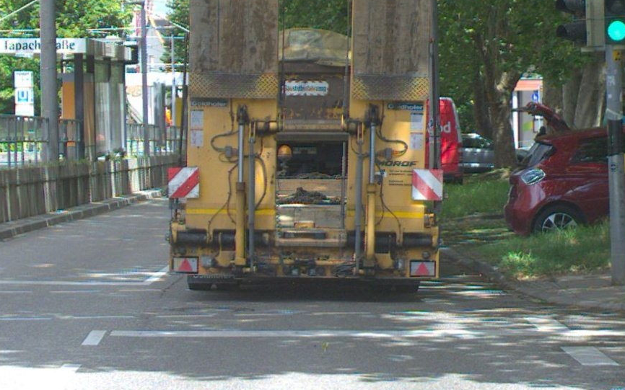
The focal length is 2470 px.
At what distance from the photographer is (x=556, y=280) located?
26267mm

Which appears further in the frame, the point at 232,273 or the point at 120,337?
the point at 232,273

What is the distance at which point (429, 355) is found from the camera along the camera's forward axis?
17.5 m

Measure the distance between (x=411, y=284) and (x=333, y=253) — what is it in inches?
31.9

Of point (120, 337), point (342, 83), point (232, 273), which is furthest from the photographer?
point (342, 83)

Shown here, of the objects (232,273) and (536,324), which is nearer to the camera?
(536,324)

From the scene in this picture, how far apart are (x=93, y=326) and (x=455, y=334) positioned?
2.94 meters

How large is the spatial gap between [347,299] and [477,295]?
1484 mm

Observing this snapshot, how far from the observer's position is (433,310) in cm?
2218

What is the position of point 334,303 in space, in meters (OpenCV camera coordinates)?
(0.21, 1.01, 23.27)

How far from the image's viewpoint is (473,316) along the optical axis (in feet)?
70.4

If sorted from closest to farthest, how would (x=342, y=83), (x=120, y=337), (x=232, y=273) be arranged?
(x=120, y=337), (x=232, y=273), (x=342, y=83)

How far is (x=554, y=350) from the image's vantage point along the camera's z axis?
17.9m

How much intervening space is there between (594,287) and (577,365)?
8.58 meters

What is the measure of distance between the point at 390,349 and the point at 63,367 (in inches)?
107

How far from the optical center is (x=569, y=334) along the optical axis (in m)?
19.3

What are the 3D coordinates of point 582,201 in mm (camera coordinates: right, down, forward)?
(3382, 77, 30948)

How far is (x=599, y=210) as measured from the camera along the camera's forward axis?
31.0m

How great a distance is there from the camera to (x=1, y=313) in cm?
2149

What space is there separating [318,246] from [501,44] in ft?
170

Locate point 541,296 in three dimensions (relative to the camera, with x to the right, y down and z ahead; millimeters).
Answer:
(2287, 1004, 24657)

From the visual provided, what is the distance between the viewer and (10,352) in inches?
694
